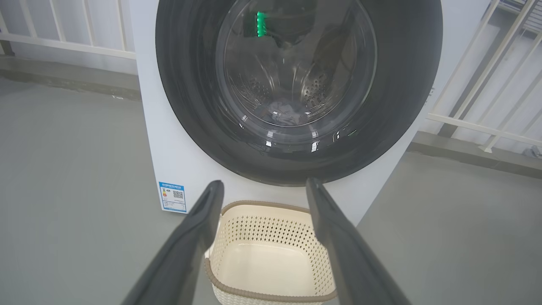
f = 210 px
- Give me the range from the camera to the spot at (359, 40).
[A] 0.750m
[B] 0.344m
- B
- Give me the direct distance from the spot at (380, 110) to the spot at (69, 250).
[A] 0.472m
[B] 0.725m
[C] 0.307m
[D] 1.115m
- B
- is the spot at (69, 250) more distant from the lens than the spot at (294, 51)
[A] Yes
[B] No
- A
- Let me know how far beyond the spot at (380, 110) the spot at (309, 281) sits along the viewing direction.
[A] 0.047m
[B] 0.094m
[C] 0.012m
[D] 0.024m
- B
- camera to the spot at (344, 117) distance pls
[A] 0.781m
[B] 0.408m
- B
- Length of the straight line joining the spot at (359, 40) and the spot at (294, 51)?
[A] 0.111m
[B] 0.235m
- A
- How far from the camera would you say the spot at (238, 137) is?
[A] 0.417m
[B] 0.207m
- A
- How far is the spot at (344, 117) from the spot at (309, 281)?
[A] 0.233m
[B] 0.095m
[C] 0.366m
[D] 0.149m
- C
